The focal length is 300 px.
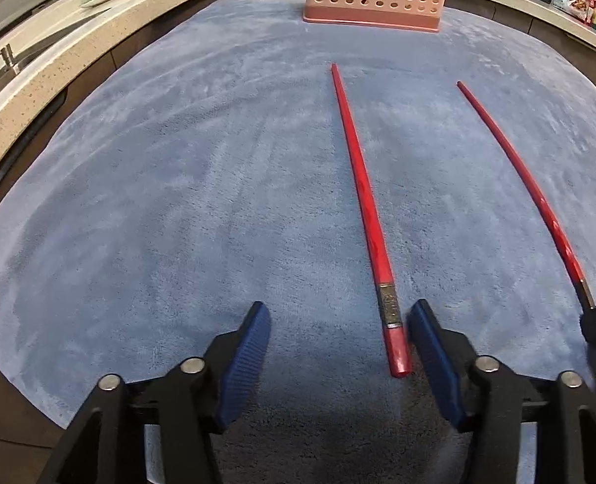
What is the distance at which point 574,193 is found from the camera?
15.3 cm

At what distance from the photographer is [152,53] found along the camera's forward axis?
28.4cm

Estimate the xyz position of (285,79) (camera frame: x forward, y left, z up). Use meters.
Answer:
(0.221, 0.013, 0.130)

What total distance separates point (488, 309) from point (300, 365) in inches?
3.48

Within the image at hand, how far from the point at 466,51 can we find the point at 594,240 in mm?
273

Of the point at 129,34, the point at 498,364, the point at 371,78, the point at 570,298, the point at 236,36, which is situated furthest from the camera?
the point at 129,34

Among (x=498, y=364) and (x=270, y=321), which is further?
(x=270, y=321)

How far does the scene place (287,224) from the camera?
0.488 ft

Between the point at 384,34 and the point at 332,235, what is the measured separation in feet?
0.968

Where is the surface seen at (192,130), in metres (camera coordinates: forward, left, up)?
(0.191, 0.074, 0.075)

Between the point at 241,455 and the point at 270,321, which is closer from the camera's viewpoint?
the point at 241,455

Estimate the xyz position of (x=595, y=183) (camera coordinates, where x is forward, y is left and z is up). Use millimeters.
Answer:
(157, -245, 45)

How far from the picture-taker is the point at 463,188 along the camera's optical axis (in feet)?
0.514

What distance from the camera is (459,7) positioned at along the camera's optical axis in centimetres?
52.2

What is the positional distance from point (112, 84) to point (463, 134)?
0.341 m

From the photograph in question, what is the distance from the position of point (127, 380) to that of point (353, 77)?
25.8 centimetres

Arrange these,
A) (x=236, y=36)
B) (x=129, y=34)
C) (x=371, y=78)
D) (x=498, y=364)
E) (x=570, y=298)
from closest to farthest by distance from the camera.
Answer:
1. (x=498, y=364)
2. (x=570, y=298)
3. (x=371, y=78)
4. (x=236, y=36)
5. (x=129, y=34)

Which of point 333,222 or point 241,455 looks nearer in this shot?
point 241,455

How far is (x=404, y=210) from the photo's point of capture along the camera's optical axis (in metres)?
0.150

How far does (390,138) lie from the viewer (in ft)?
0.591

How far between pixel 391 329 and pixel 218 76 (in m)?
0.239

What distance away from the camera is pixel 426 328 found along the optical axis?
0.094m

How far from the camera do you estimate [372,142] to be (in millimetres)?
177
